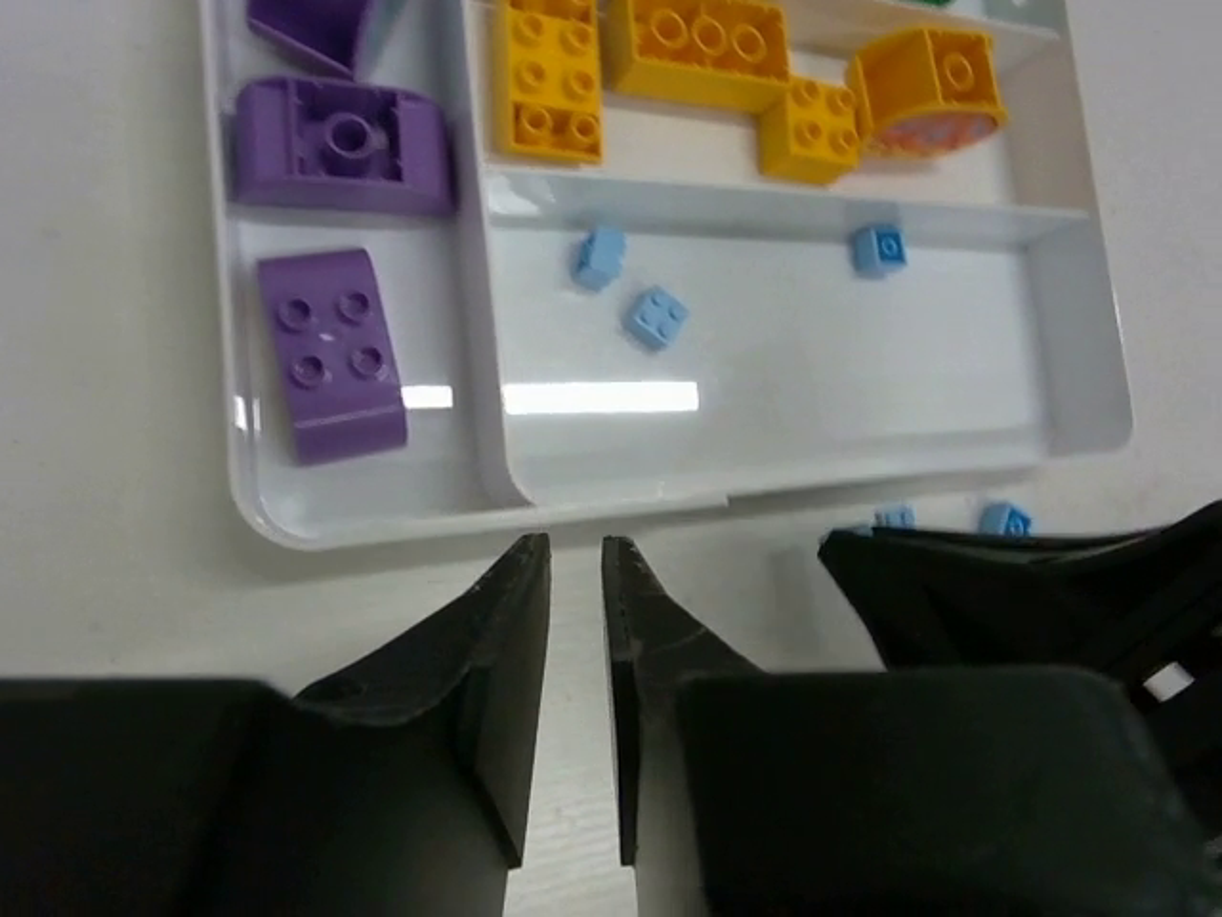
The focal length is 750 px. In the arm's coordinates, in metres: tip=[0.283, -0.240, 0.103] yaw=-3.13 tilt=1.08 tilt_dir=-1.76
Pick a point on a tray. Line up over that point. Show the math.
Tray: pixel (808, 377)
Going straight down, the gripper lands at: (493, 564)
Gap right in the picture ≈ 0.119 m
Gap up in the picture ≈ 0.072 m
Picture right, in the arm's axes = (cos(yaw), sin(yaw)) = (cos(-3.13), sin(-3.13)) = (-1.000, -0.012)
Picture up, in the arm's axes = (-sin(yaw), cos(yaw)) = (0.012, -1.000)
Move = gap right × picture right + gap up × picture up = 0.119 × (-1.000, -0.012) + 0.072 × (0.012, -1.000) = (-0.118, -0.073) m
Goal = tip + move = (0.283, -0.240) + (-0.118, -0.073) = (0.165, -0.313) m
Length of the move = √((-0.118)² + (-0.073)²) = 0.139 m
Already lined up (within 0.02 m)? 0.139 ≥ 0.02, so no
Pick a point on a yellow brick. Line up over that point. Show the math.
Yellow brick: pixel (697, 52)
Going straight down, the gripper lands at: (493, 564)
Gap right in the picture ≈ 0.062 m
Gap up in the picture ≈ 0.175 m
Picture right, in the arm's axes = (cos(yaw), sin(yaw)) = (cos(-3.13), sin(-3.13)) = (-1.000, -0.012)
Picture up, in the arm's axes = (-sin(yaw), cos(yaw)) = (0.012, -1.000)
Move = gap right × picture right + gap up × picture up = 0.062 × (-1.000, -0.012) + 0.175 × (0.012, -1.000) = (-0.060, -0.176) m
Goal = tip + move = (0.283, -0.240) + (-0.060, -0.176) = (0.223, -0.416) m
Length of the move = √((-0.060)² + (-0.176)²) = 0.186 m
Already lined up (within 0.02 m)? 0.186 ≥ 0.02, so no
